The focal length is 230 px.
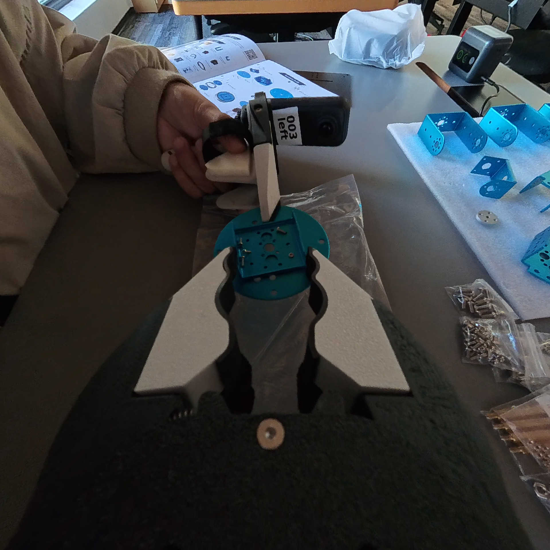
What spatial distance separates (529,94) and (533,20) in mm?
1164

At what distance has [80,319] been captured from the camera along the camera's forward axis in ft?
0.651

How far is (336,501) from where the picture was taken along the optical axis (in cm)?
4.1

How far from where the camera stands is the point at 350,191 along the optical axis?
0.260 meters

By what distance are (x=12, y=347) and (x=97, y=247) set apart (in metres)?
0.105

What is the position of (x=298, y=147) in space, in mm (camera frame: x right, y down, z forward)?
(33, -181, 328)

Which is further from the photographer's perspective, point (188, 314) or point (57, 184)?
point (57, 184)

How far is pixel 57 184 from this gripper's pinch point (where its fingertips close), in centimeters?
26.7

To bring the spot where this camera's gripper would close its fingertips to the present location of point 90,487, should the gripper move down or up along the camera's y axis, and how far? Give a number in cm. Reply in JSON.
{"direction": "down", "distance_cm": 5.4}

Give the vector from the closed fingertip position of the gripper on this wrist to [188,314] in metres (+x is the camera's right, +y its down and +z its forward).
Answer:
(-0.031, 0.030, -0.067)

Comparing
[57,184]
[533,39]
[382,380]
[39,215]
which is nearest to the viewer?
[382,380]

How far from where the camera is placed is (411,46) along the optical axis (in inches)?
16.92

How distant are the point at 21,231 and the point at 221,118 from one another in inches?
8.24

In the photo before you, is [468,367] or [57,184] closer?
[468,367]

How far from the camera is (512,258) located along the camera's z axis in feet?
0.742

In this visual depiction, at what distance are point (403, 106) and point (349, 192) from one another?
265 mm

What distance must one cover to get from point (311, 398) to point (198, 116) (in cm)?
26.2

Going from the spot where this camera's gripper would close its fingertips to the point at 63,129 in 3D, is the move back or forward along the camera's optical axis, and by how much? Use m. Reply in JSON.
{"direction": "forward", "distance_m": 0.114}

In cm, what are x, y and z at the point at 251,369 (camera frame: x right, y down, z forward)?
(-1.8, 7.3, 17.8)

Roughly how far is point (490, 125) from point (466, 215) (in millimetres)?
188

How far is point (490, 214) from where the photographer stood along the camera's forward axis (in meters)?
0.249

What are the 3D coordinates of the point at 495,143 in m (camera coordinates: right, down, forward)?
(0.310, -0.184, 0.324)

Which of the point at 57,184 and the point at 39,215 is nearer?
the point at 39,215

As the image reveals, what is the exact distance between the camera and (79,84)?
0.241 m

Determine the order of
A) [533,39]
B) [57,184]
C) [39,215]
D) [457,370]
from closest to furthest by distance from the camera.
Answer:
1. [457,370]
2. [39,215]
3. [57,184]
4. [533,39]

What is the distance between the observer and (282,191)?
0.282m

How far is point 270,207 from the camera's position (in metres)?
0.168
